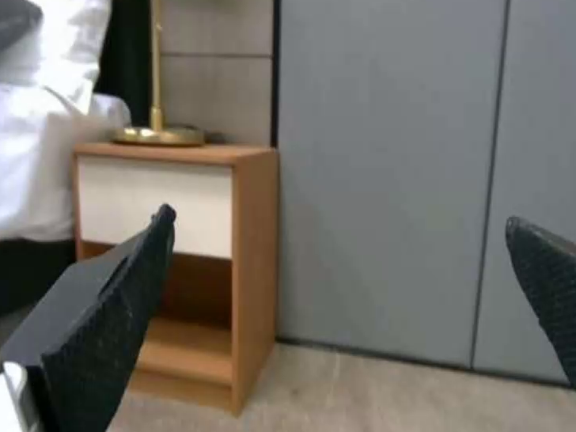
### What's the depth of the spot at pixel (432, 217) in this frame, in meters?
0.967

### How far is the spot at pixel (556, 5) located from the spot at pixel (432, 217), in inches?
17.8

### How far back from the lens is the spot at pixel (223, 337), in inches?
38.2

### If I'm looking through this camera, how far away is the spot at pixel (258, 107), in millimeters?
1046

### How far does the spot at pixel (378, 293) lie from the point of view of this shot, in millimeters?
1025

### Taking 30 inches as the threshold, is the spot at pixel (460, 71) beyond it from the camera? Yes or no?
yes

